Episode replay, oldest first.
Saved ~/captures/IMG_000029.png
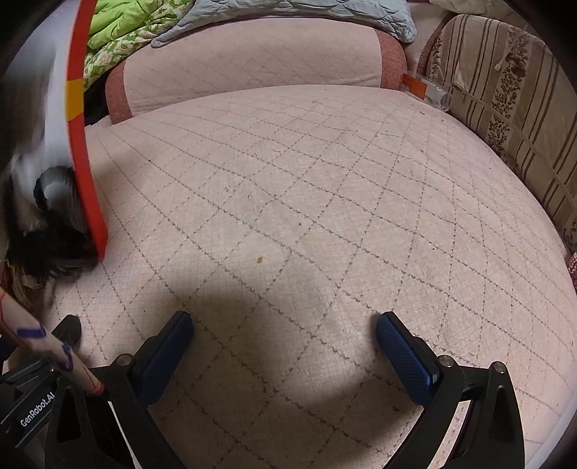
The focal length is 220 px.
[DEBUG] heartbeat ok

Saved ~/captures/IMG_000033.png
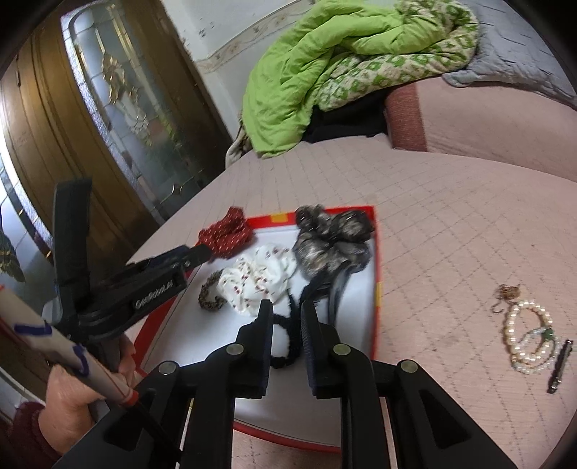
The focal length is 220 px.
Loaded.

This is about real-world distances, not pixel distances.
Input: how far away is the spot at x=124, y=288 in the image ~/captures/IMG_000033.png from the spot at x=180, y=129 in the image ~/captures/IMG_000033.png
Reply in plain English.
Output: Approximately 104.7 cm.
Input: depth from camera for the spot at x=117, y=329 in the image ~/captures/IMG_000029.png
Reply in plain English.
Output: 10.5 cm or so.
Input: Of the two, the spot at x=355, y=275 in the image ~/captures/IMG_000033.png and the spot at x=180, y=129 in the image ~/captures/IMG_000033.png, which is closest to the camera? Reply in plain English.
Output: The nearer one is the spot at x=355, y=275 in the image ~/captures/IMG_000033.png.
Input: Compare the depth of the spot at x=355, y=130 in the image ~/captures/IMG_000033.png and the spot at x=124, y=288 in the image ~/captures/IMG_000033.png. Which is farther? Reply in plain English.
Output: the spot at x=355, y=130 in the image ~/captures/IMG_000033.png
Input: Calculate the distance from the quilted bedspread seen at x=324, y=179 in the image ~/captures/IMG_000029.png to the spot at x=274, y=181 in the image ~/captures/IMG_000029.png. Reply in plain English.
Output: About 4.1 cm, straight-line.
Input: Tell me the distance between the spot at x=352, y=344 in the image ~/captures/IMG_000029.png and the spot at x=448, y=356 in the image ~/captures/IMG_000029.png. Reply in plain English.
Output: Around 5.1 cm, point to point.
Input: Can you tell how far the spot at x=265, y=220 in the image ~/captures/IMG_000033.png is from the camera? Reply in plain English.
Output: 32.7 cm, roughly.
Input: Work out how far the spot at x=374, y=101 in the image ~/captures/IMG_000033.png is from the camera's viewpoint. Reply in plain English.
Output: Approximately 45.0 cm.
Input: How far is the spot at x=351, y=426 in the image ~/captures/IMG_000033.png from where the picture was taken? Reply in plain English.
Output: Somewhere near 4.3 cm.
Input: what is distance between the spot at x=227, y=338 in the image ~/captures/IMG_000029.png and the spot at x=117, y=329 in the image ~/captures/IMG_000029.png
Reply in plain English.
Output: I get 7.7 cm.
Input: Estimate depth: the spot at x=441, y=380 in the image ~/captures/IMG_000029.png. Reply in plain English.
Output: Its depth is about 5.2 cm.
